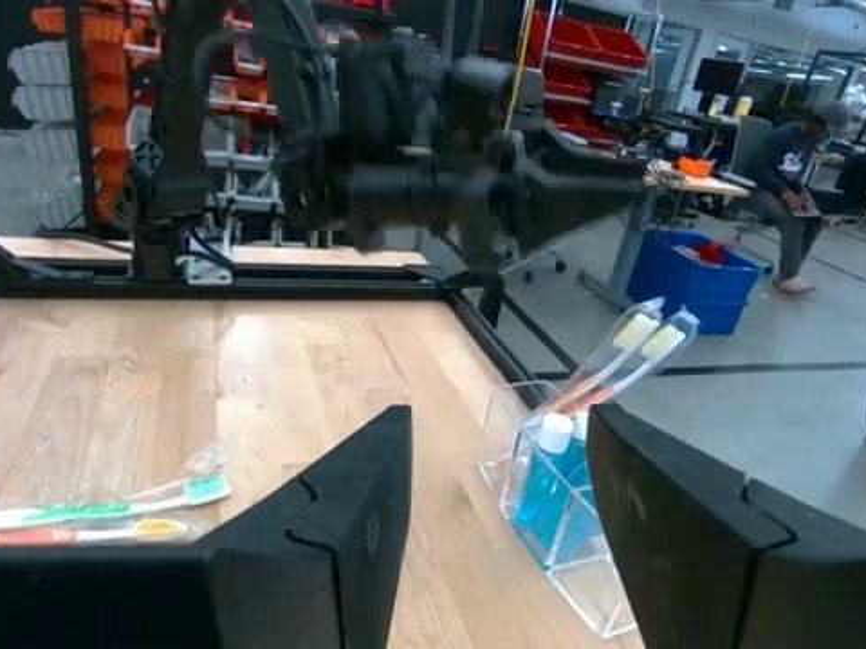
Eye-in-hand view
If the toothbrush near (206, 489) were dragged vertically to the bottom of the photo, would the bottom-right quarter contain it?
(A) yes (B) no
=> (B)
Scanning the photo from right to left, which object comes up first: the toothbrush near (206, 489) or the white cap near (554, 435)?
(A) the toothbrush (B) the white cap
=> (B)
